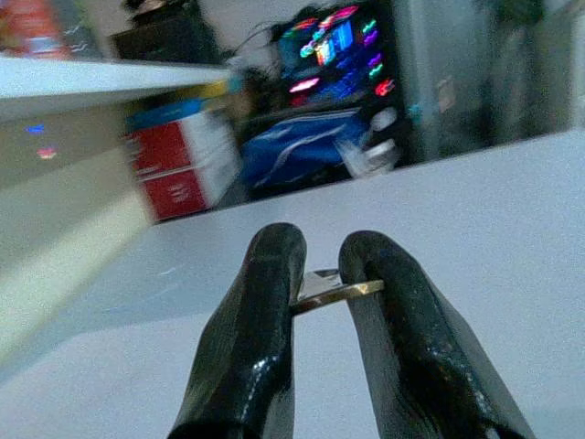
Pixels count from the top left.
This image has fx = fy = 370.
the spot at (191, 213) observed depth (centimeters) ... 83.7
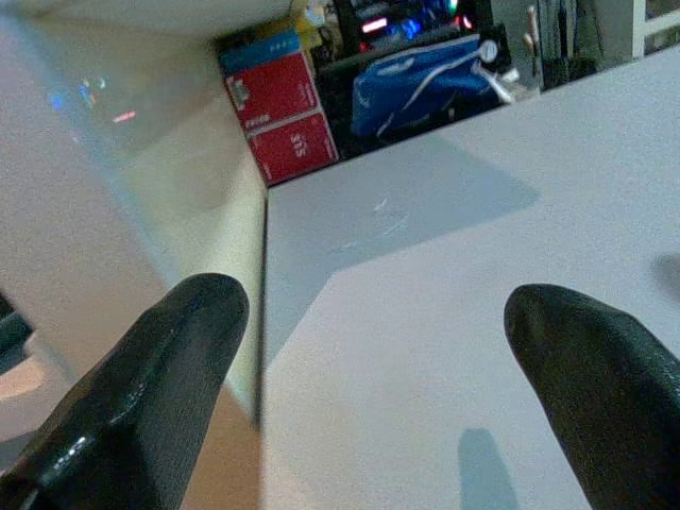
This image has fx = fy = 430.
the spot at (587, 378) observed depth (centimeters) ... 7.5
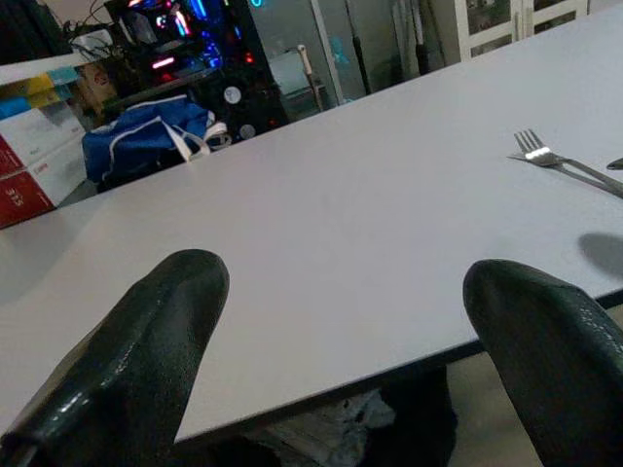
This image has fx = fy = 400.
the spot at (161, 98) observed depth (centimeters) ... 113.0
